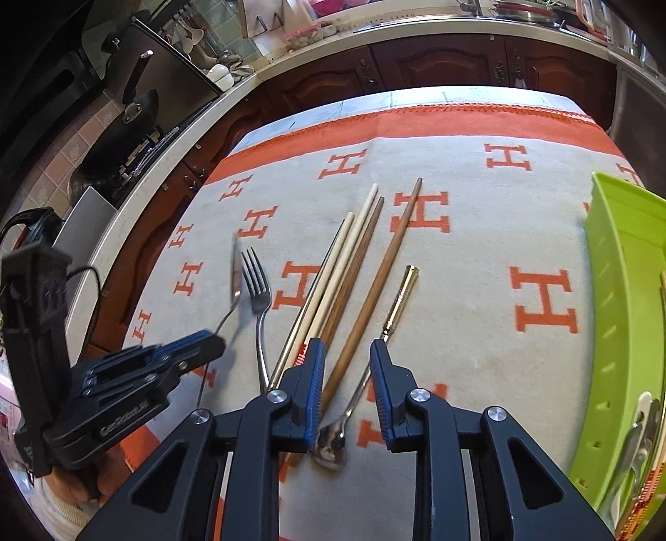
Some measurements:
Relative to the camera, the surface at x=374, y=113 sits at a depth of 29.9 centimetres.
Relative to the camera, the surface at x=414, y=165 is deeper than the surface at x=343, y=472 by 9.9 centimetres.
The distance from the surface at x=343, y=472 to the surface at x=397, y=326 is 9.6 centimetres.
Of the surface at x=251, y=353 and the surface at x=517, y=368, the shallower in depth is the surface at x=517, y=368.
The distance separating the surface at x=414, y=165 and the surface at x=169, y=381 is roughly 26.2 centimetres.
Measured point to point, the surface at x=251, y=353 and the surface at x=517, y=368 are 18.3 centimetres apart.
